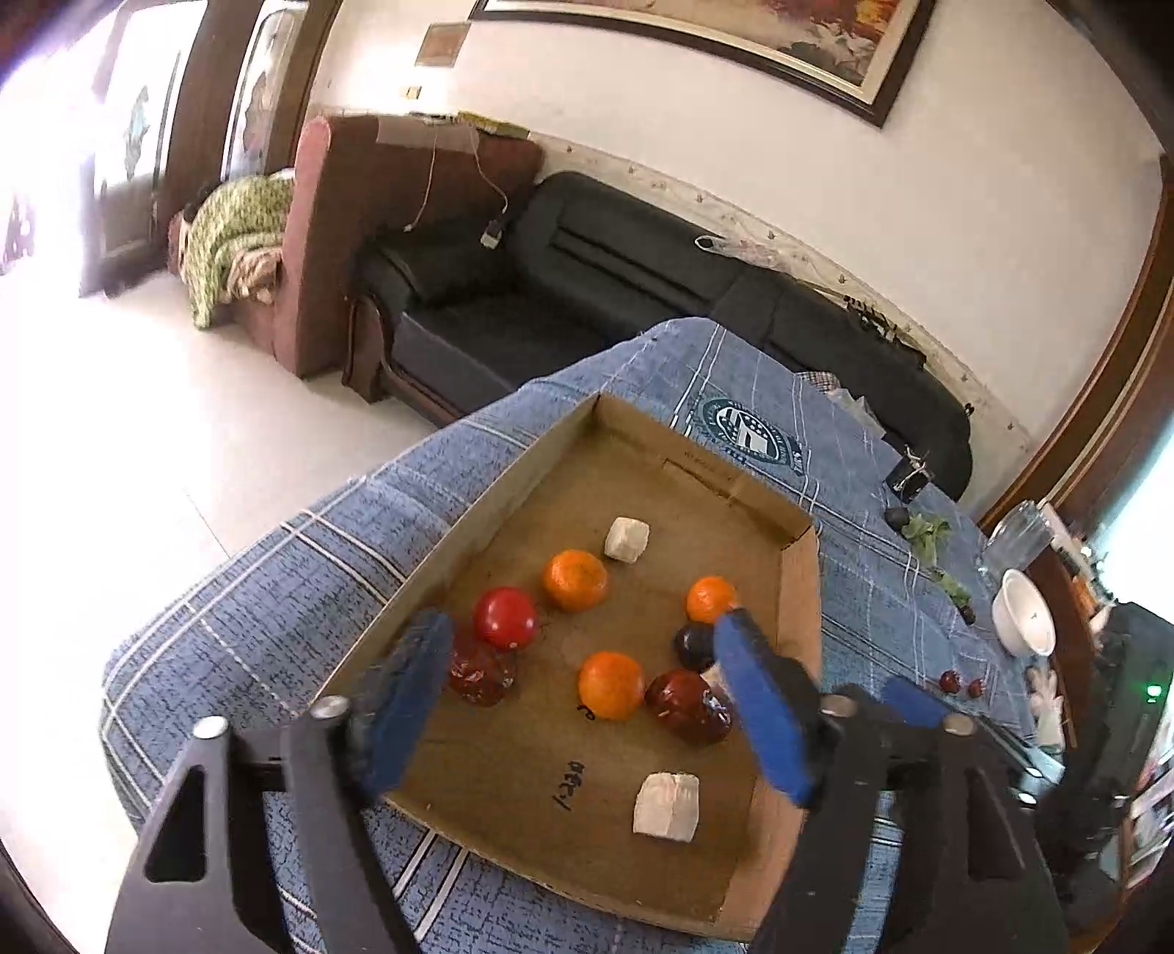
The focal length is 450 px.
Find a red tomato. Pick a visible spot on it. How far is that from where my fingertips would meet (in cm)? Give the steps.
Where the fingertips would meet: at (584, 612), depth ≈ 13.1 cm
Red tomato: at (503, 614), depth ≈ 19.1 cm
Forward = object depth - fingertip depth = 19.1 - 13.1 = 6.0 cm
Right of the fingertips ≈ -3.5 cm
Down from the fingertips ≈ 1.8 cm
Distance = √(forward² + right² + down²) = √(6.0² + (-3.5)² + 1.8²) = 7.2 cm
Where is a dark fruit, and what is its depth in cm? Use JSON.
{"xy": [679, 697], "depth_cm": 19.0}
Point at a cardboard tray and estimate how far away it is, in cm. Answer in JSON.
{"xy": [483, 780], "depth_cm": 15.6}
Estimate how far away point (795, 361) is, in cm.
125.3
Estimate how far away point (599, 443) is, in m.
0.349
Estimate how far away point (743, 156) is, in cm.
120.7
